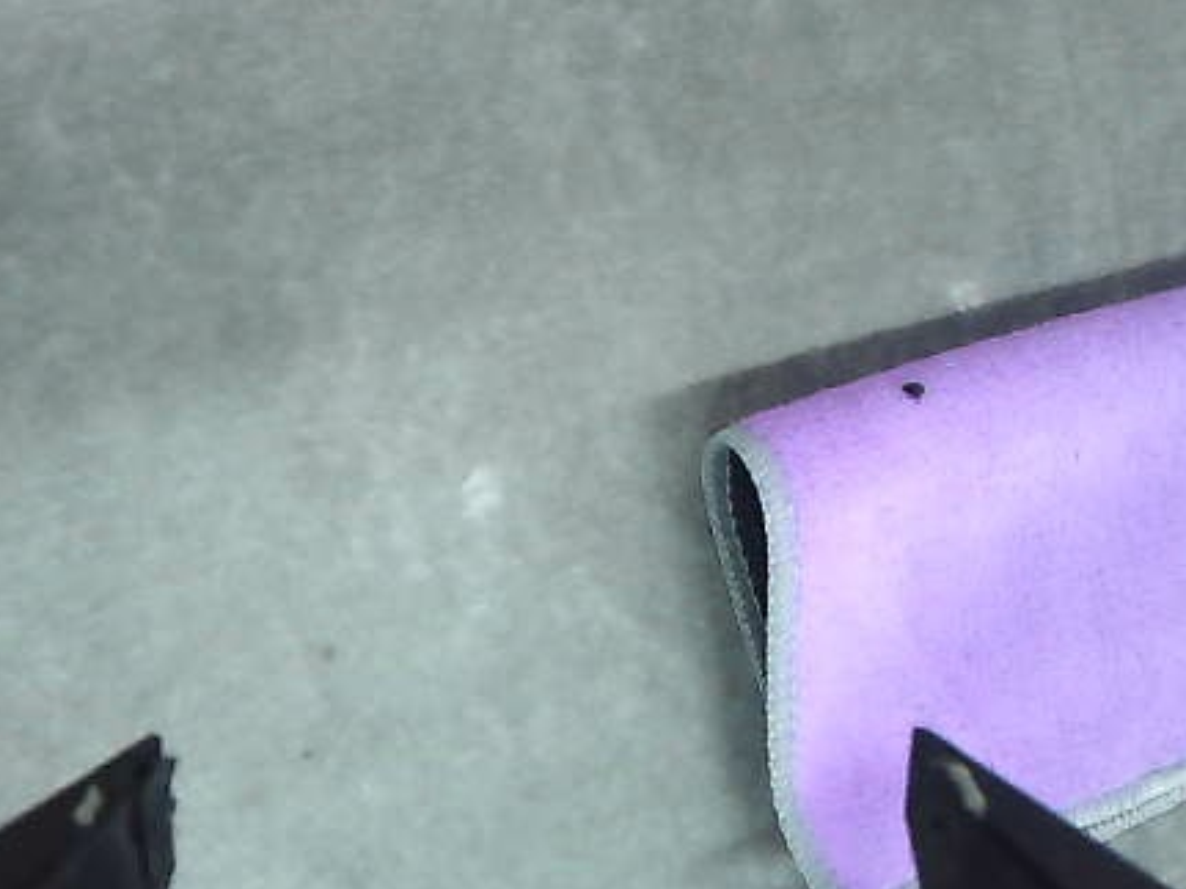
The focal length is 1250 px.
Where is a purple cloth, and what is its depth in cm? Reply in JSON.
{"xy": [1091, 557], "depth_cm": 27.9}
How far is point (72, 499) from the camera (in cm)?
22.8
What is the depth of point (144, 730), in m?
0.233
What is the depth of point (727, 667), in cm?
27.6
